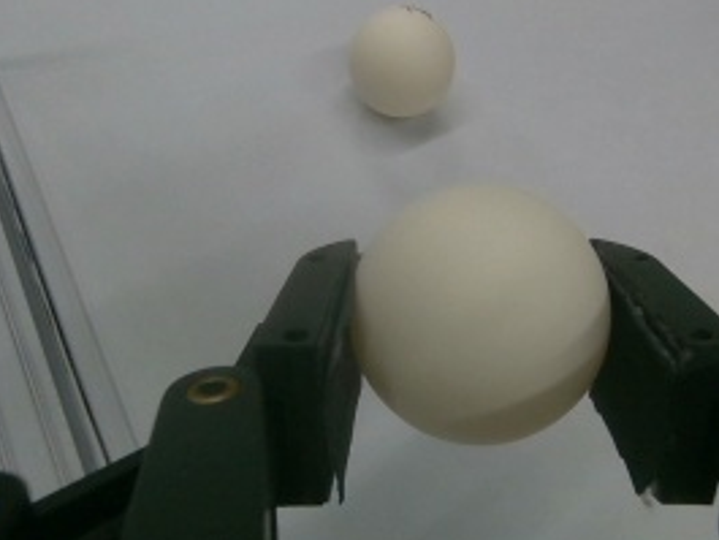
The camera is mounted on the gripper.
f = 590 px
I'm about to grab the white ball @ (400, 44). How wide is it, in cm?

3.7 centimeters

